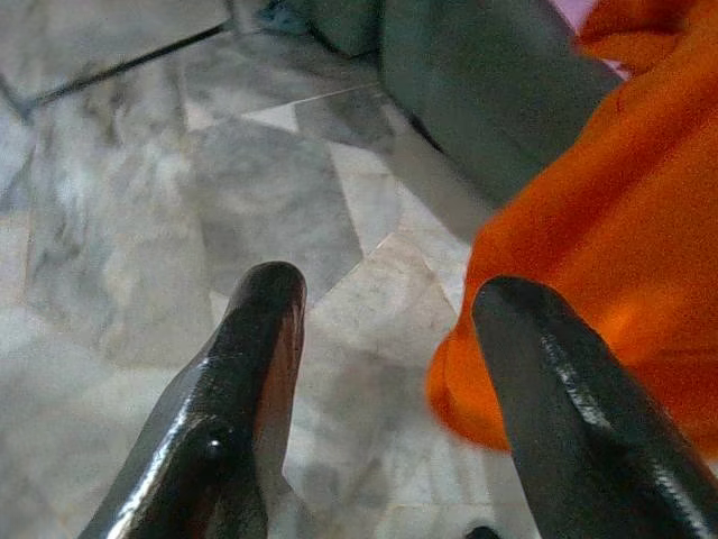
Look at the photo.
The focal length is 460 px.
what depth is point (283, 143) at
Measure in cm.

~102.0 cm.

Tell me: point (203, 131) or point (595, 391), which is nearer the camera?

Point (595, 391).

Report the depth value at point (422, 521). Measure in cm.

~69.9 cm.

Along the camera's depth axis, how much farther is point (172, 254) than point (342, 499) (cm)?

~16.2 cm.

